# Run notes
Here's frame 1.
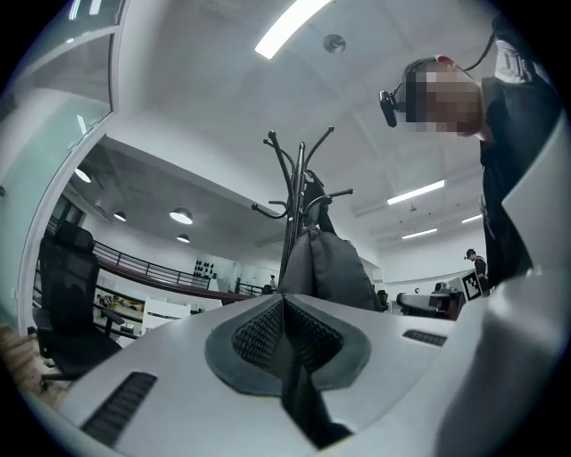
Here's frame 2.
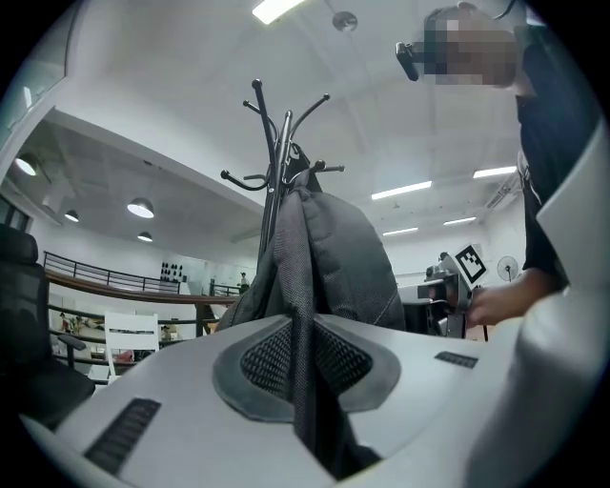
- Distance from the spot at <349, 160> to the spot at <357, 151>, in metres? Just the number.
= 0.29
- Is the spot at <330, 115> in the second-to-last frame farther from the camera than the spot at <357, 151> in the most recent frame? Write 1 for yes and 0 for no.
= 0
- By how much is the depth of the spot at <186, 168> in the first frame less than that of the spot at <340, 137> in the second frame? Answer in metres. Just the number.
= 1.04
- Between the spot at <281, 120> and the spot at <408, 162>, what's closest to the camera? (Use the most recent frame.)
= spot at <281, 120>
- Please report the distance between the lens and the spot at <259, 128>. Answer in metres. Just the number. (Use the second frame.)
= 1.97
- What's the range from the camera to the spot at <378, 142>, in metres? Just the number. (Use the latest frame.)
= 2.32
